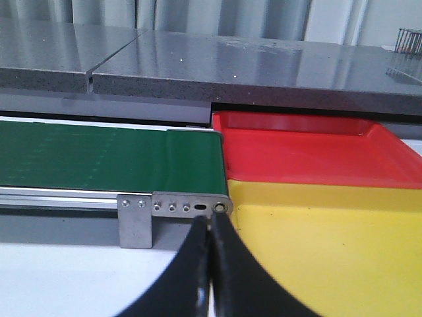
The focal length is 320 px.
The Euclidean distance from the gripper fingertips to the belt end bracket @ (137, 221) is 23.0 centimetres.
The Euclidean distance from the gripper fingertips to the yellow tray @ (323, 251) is 28.0 centimetres.
